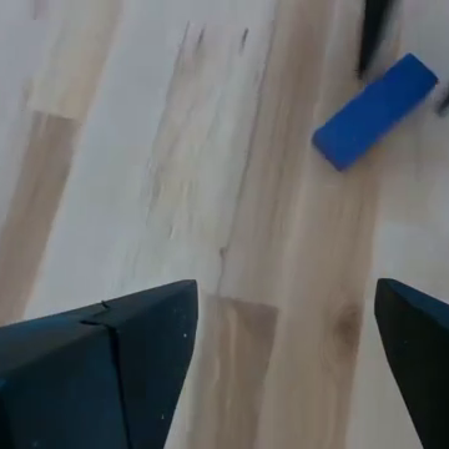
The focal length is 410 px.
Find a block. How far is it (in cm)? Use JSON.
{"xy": [343, 139], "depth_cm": 22.0}
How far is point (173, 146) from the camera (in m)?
0.234
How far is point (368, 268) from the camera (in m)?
0.219
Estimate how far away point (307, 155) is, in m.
0.233
